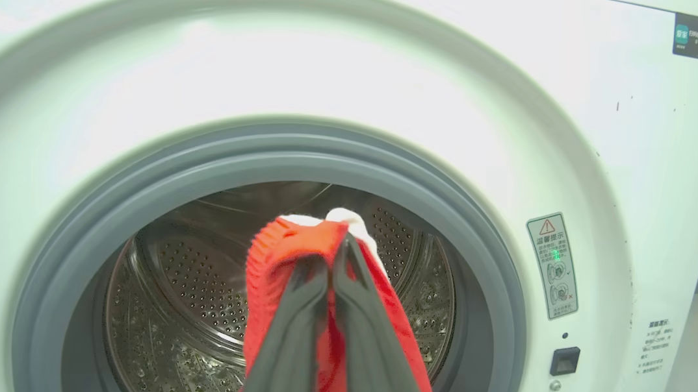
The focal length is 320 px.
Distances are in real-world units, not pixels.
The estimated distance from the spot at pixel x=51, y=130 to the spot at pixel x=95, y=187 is 3.8 cm.
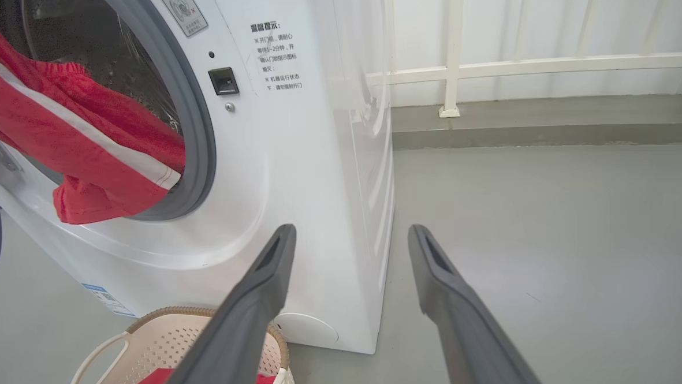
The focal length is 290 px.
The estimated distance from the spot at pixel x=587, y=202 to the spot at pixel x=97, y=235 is 110.8 cm.
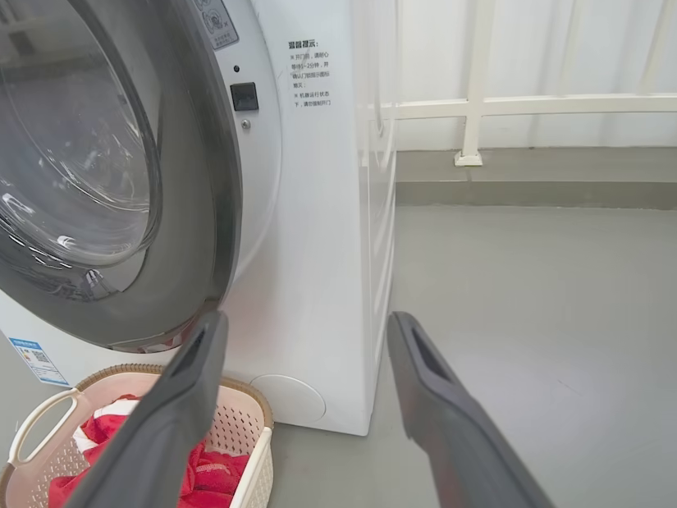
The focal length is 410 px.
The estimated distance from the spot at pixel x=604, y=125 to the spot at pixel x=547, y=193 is 35.9 cm.
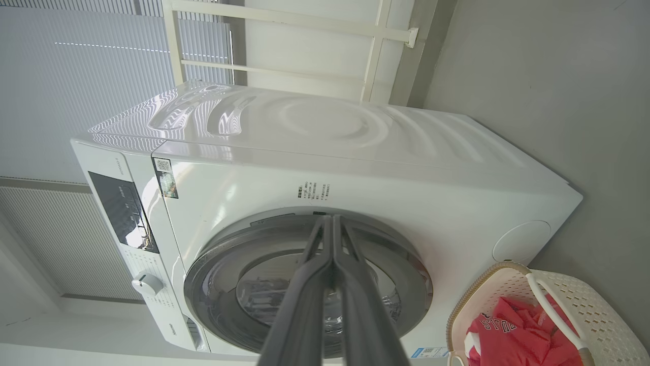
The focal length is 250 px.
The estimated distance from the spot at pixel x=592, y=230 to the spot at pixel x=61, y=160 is 228.8 cm.
